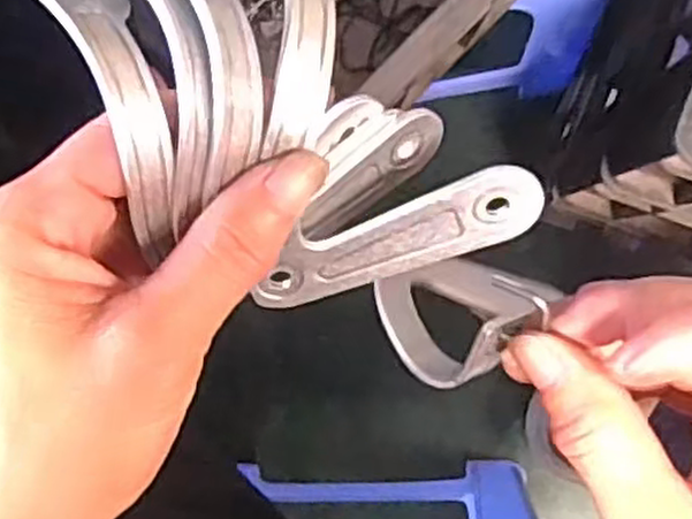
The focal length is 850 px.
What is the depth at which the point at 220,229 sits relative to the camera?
0.187m

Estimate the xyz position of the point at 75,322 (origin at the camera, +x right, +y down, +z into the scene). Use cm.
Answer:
(-5.8, 1.4, 17.8)

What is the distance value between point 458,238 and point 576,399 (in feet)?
0.156

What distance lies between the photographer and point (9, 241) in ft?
0.584

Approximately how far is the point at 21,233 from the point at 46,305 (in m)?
0.017

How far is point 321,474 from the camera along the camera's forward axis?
72.9 cm

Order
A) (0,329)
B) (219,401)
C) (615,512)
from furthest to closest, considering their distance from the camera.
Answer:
(219,401) → (615,512) → (0,329)

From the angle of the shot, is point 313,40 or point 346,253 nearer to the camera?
point 313,40

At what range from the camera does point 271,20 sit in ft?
1.488

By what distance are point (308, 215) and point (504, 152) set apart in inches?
20.47

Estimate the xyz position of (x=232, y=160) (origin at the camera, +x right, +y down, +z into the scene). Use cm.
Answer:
(-2.6, -2.2, 18.9)

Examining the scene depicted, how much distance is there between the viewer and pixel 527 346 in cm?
21.2

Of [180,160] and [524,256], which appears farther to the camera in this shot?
[524,256]

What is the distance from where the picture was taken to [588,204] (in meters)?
0.602

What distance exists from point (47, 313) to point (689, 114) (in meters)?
0.313

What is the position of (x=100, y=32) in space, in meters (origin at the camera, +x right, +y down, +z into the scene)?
(-0.052, -0.049, 0.178)

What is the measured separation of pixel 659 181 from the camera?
19.33 inches

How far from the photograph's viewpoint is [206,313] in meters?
0.187

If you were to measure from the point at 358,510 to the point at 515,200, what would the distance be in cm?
56.0

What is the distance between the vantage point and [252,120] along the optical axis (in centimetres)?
18.8

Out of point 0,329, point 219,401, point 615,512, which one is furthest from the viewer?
point 219,401

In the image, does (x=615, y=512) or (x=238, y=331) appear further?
(x=238, y=331)

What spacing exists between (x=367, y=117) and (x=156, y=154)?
6.0 centimetres
